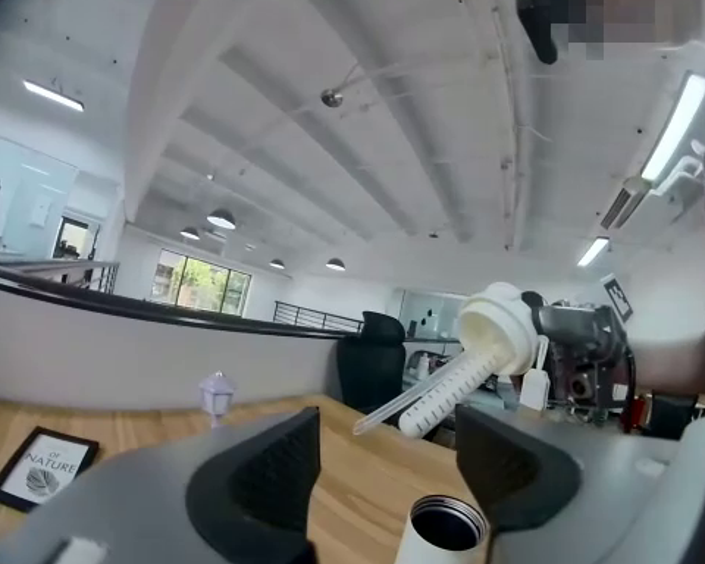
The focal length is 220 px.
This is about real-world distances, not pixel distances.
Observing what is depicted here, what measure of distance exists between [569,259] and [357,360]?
5687mm

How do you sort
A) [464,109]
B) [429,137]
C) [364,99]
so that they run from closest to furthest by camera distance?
1. [464,109]
2. [364,99]
3. [429,137]

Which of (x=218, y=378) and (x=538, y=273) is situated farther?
(x=538, y=273)

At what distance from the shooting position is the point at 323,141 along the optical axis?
339.4cm

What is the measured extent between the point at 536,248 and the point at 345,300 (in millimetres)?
5075

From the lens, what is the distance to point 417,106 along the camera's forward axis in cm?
234.9

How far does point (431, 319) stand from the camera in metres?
5.344

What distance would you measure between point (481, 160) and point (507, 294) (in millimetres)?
3632

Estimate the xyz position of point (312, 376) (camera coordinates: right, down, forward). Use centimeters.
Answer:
(-18.1, 40.1, 90.0)

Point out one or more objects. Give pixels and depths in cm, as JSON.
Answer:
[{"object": "long white strainer tube", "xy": [434, 394], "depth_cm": 15.1}]

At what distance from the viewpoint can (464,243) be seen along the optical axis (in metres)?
5.206

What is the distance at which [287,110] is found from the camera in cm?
283.3

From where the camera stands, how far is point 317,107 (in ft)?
9.362

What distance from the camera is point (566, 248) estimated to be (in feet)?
11.787

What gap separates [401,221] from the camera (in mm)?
5366

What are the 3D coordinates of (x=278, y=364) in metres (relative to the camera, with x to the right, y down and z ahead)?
(-0.278, 0.299, 0.774)

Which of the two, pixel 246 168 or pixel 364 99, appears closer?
pixel 364 99

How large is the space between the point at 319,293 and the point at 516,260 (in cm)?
524.0
